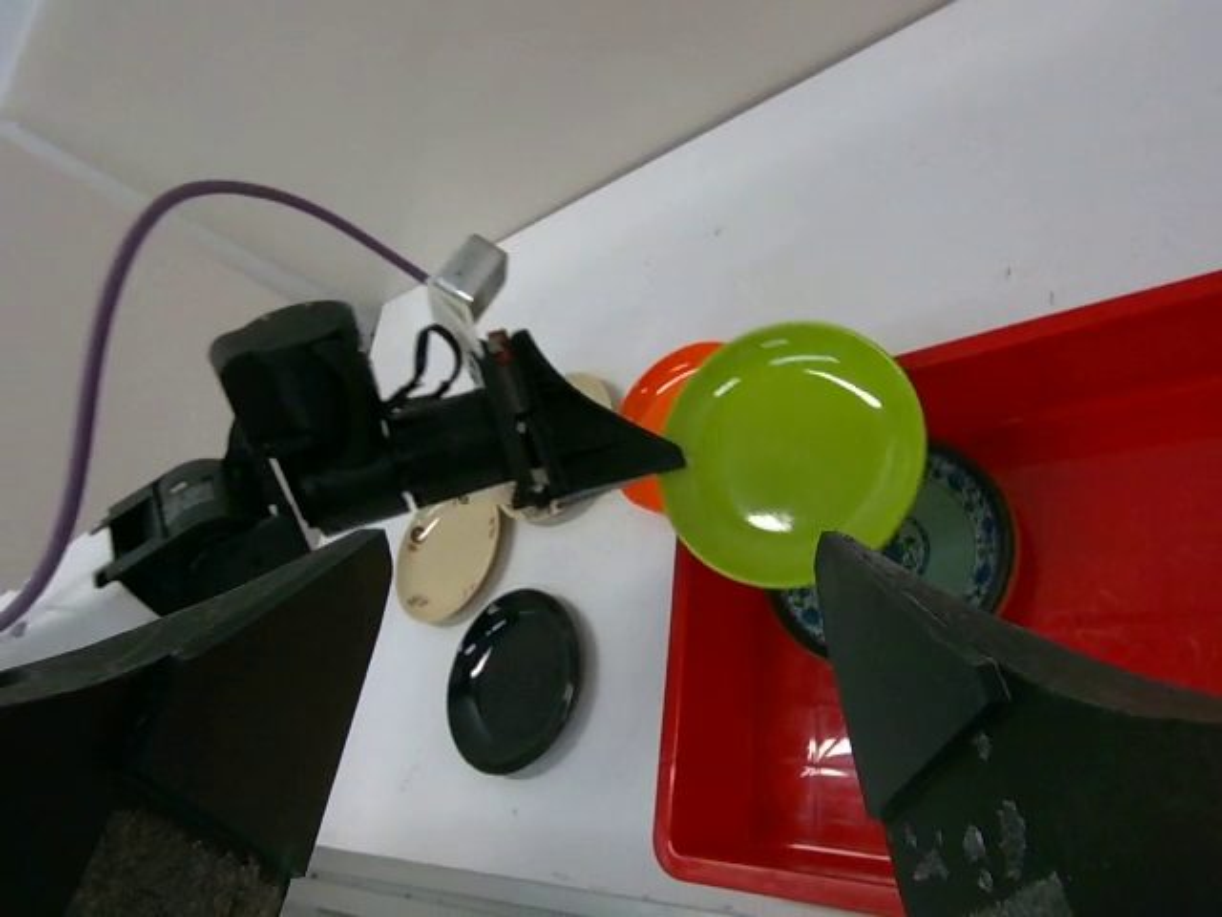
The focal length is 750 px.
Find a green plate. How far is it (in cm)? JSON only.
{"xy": [799, 421], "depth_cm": 41.9}
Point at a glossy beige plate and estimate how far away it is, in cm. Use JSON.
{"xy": [451, 539], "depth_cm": 75.6}
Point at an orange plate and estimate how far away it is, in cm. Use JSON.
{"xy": [646, 405], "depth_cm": 65.6}
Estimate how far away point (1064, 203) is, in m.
0.498
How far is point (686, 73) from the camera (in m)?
0.722
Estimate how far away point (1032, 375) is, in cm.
42.1
